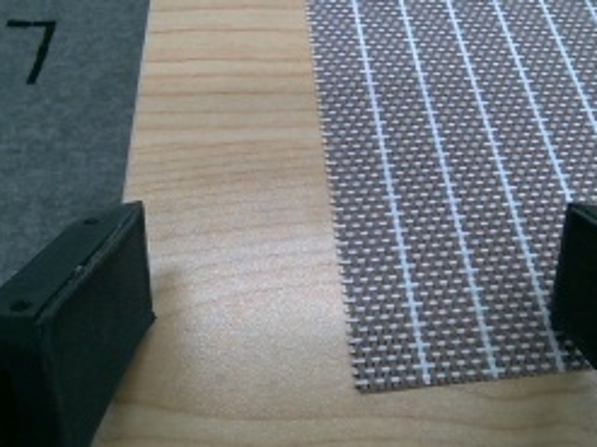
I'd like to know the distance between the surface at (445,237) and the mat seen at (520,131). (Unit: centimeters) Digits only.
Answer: 3.4
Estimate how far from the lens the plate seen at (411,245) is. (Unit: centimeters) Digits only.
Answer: plate not visible
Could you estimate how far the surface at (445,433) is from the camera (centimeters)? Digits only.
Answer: 9.2
